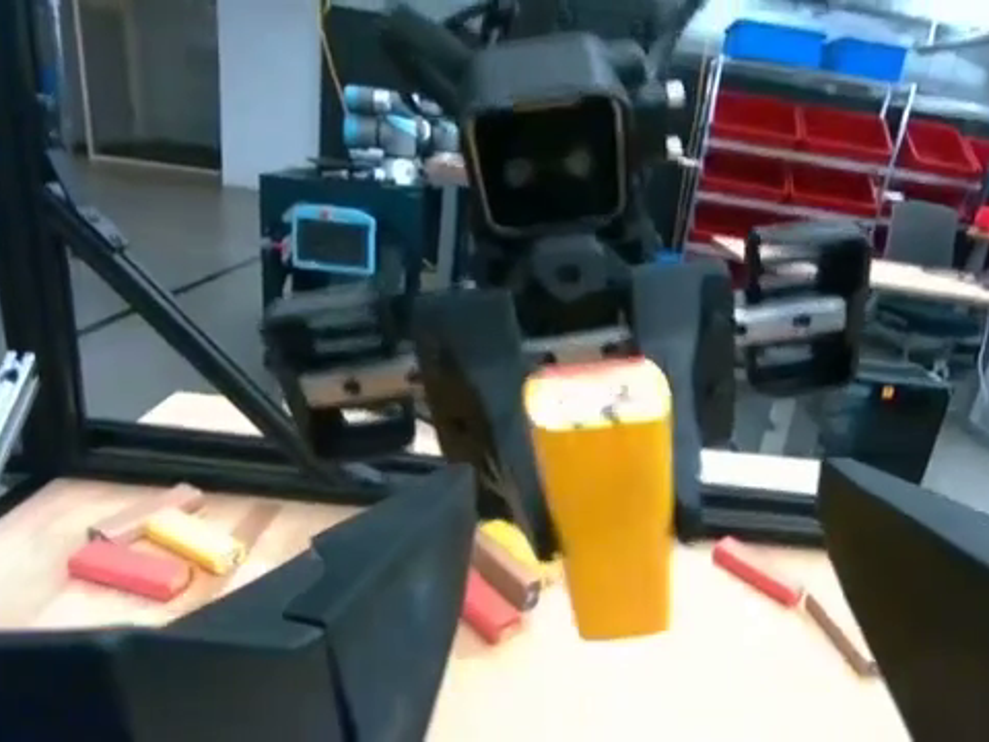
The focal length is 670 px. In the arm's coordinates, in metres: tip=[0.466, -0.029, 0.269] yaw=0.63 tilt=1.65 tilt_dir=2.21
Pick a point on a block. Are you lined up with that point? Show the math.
Block: at (610, 495)
Where the gripper would land if lowered straight down: below the picture
Gap right in the picture: about -0.004 m
Gap up in the picture: about 0.009 m
Picture right, in the arm's axes = (cos(yaw), sin(yaw)) = (cos(0.63), sin(0.63)) = (0.808, 0.589)
Picture up, in the arm's axes = (-sin(yaw), cos(yaw)) = (-0.589, 0.808)
Move = gap right * picture right + gap up * picture up = -0.004 * (0.808, 0.589) + 0.009 * (-0.589, 0.808) = (-0.009, 0.005) m
New position = tip + move = (0.466, -0.029) + (-0.009, 0.005) = (0.457, -0.024) m
Distance to move = sqrt((-0.009)^2 + 0.005^2) = 0.010 m
Lined up (within 0.02 m)? 0.010 < 0.02, so yes
